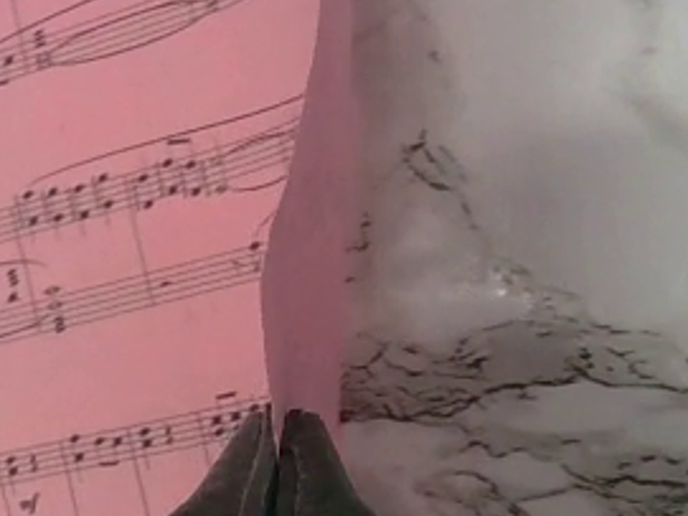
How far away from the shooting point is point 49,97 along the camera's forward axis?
0.219m

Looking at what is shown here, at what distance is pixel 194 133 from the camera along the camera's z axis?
0.691 feet

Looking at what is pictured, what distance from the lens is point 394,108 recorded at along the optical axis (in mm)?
203

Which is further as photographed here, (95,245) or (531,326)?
(95,245)

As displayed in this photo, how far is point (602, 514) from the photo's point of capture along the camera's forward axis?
19.3 cm

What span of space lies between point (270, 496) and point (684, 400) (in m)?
0.110

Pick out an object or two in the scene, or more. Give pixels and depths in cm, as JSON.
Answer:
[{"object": "pink sheet-music page", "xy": [52, 232], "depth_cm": 21.9}]

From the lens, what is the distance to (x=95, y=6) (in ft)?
0.711

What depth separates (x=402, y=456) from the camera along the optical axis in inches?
7.96

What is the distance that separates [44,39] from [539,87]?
0.108 metres

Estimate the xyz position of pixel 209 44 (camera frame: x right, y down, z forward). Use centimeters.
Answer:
(-2.8, -4.4, 21.0)

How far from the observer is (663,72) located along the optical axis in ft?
0.629

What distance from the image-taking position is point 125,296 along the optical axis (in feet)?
0.705

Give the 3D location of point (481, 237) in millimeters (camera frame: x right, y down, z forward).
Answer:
(27, -4, 199)

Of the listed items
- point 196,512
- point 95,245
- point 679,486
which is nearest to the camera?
point 196,512

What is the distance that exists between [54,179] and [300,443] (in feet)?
0.384

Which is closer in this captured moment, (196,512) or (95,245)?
(196,512)

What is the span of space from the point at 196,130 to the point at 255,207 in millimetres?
21
